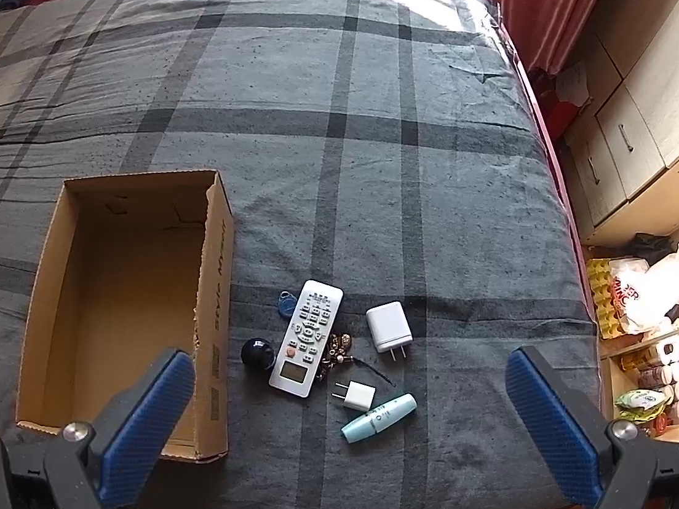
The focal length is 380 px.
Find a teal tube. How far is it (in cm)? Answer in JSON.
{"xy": [379, 417], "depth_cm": 38.0}
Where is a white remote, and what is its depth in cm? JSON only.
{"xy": [306, 337], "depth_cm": 42.1}
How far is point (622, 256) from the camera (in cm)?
118.3
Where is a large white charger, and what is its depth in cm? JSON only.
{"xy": [389, 327], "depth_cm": 42.9}
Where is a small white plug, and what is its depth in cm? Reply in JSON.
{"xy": [356, 394], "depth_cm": 39.2}
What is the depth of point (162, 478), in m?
0.336
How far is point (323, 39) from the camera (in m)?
0.680
